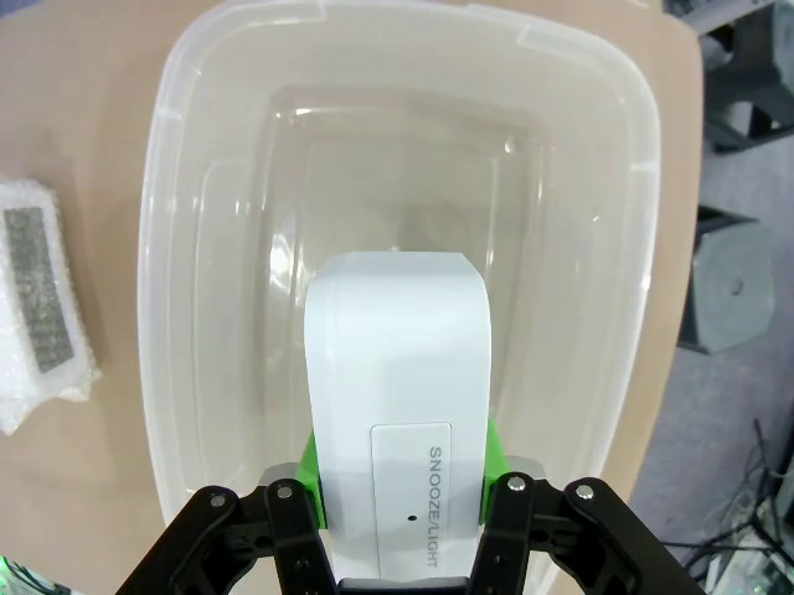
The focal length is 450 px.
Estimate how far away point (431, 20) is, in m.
0.151
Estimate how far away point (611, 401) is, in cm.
19.0
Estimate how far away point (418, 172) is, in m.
0.261
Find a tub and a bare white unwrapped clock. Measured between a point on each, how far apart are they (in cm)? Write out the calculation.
Tub: pixel (175, 248), depth ≈ 18.2 cm
Bare white unwrapped clock: pixel (397, 378), depth ≈ 11.3 cm
Difference in the image plane ≈ 10.7 cm
Depth difference = 18.2 - 11.3 = 6.9 cm
Total distance = √(difference in the image plane² + depth difference²) = √(10.7² + 6.9²) = 12.7 cm
